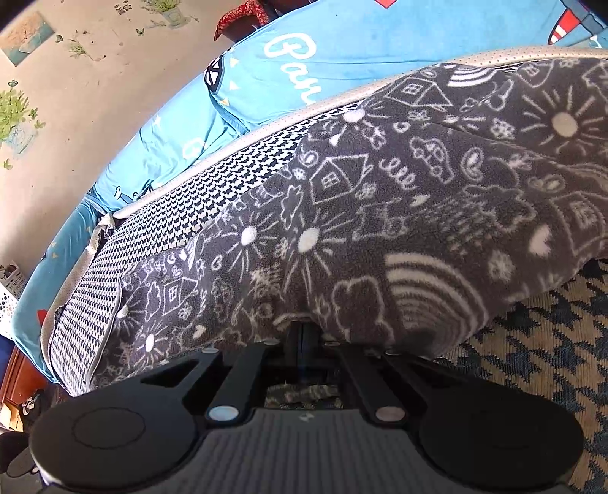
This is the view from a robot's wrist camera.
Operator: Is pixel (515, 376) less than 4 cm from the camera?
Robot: no
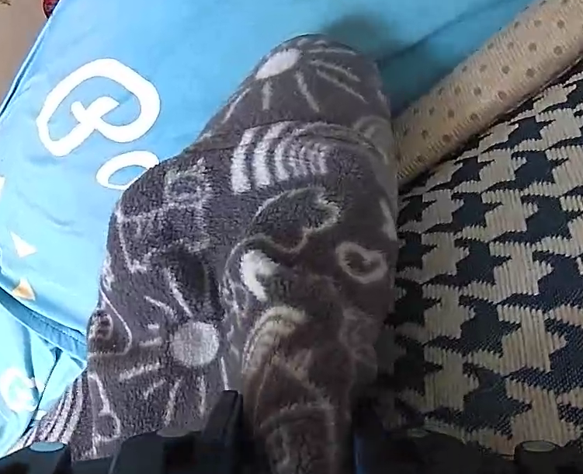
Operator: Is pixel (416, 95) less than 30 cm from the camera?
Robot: yes
